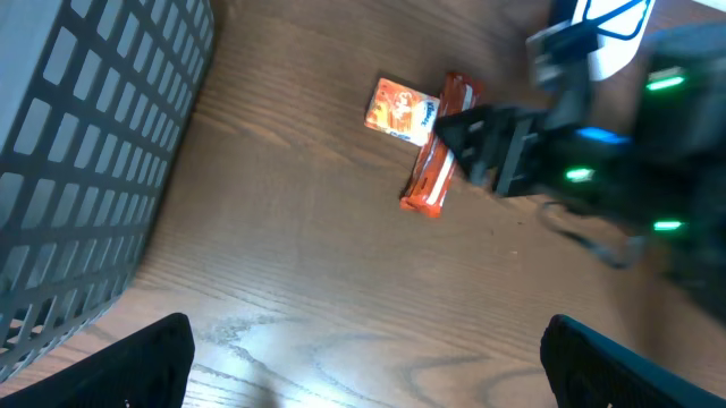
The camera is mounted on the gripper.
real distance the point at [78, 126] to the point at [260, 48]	27.1cm
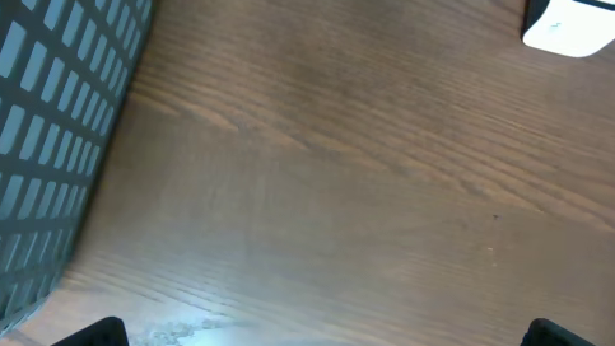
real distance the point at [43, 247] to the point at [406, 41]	39.7cm
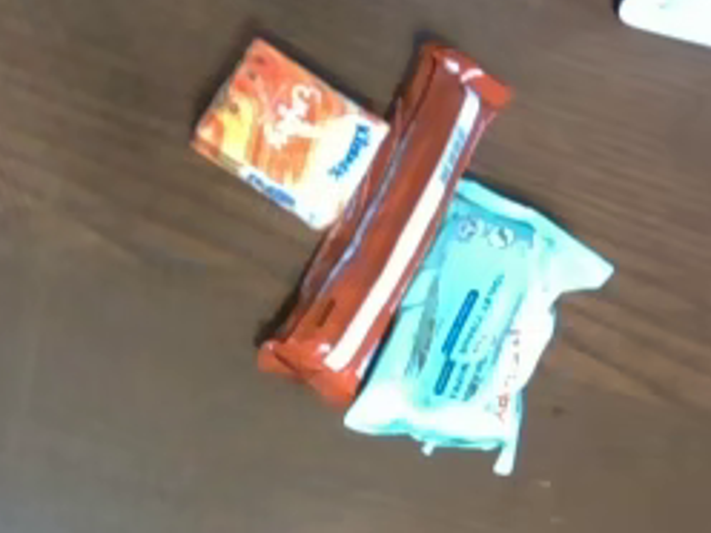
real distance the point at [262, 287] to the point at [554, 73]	19.0cm
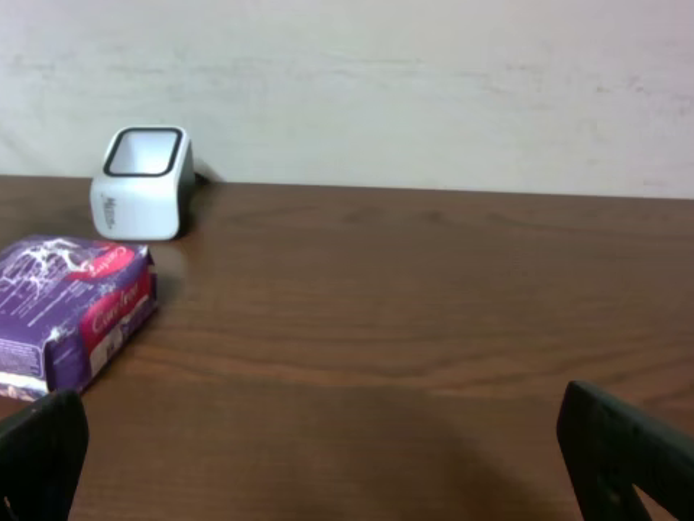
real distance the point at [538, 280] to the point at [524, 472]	21.4cm
